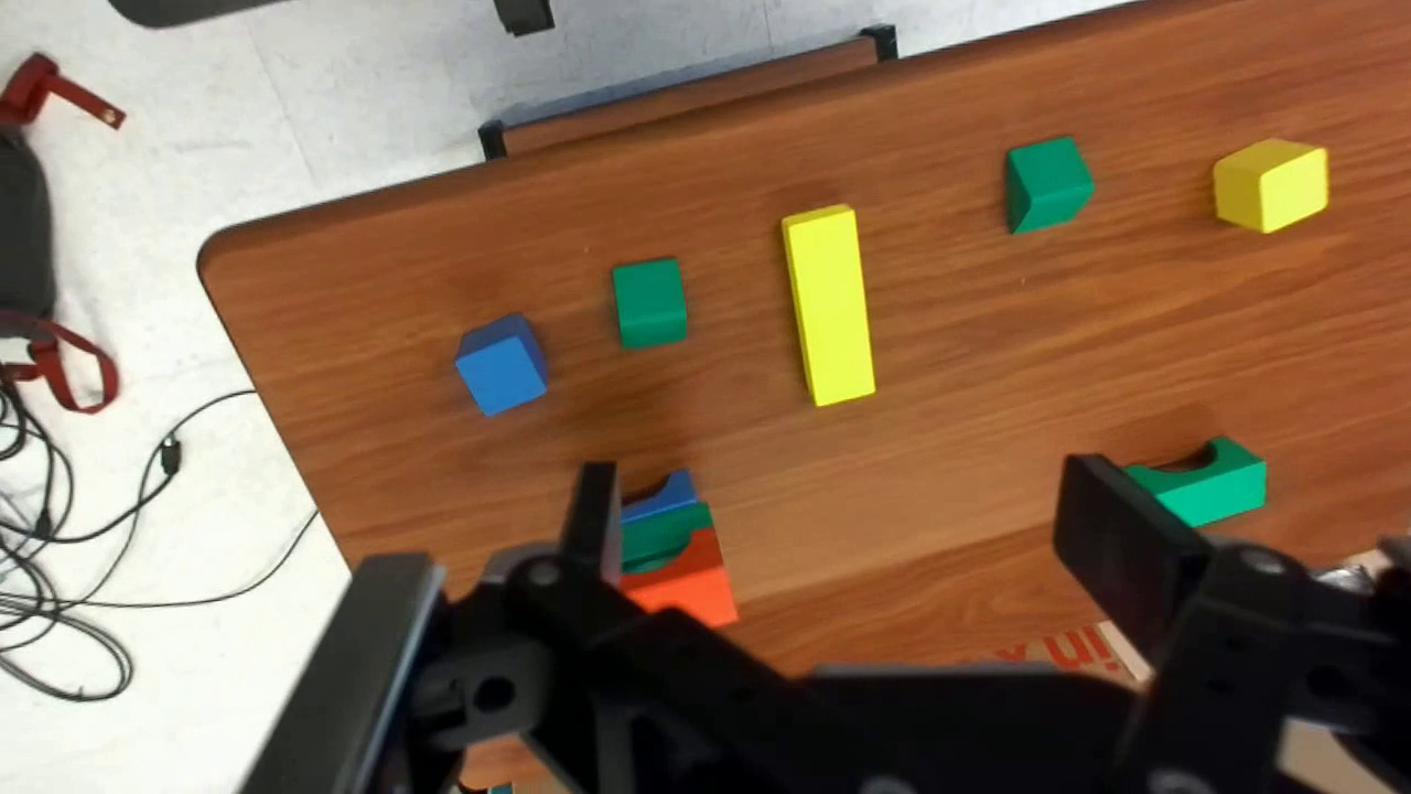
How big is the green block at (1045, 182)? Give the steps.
True span ≈ 3.7 cm
Endpoints: (1035, 143), (1056, 223)
Span in the image = √((1056 − 1035)² + (223 − 143)²) = 83 px
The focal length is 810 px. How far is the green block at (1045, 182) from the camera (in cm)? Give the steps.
Depth = focal length × true span ÷ span in the image = 810 × 3.7 ÷ 83 = 36.1 cm
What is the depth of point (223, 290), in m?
0.34
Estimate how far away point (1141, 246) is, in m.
0.39
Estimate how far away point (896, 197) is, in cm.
36.3
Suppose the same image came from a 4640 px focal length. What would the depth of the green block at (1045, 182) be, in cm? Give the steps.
Depth = focal length × true span ÷ span in the image = 4640 × 3.7 ÷ 83 = 206.8 cm
